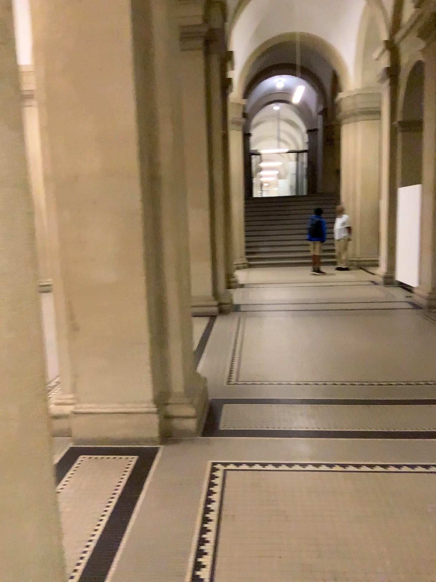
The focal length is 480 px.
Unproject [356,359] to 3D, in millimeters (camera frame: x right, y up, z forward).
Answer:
(1383, -702, 4848)

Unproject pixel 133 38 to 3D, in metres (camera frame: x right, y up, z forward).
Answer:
(-0.52, 1.54, 2.96)

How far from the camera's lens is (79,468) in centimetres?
299

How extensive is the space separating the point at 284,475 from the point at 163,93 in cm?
248

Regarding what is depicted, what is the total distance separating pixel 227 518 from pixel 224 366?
2438 mm

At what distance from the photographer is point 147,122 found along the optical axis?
10.2ft

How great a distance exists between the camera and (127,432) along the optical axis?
10.8ft

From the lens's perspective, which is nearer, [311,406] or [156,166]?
[156,166]

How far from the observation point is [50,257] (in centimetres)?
334

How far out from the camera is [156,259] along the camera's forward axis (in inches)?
129

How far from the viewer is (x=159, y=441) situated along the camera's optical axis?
10.8 ft

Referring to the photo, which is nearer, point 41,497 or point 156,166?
point 41,497

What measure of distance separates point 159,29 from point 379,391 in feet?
10.5

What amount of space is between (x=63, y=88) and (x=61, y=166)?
0.48 m

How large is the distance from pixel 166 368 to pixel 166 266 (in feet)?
2.40

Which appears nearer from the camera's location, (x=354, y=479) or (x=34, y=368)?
(x=34, y=368)

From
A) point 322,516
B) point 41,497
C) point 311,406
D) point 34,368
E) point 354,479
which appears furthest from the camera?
point 311,406

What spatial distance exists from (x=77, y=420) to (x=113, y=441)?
0.29 m

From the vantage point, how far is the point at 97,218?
311 centimetres

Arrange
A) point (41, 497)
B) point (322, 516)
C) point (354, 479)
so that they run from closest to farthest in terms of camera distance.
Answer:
point (41, 497)
point (322, 516)
point (354, 479)

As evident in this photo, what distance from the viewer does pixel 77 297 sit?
323cm

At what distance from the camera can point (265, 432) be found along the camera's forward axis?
11.1 feet

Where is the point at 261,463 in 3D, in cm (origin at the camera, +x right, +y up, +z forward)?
(26, -107, 296)
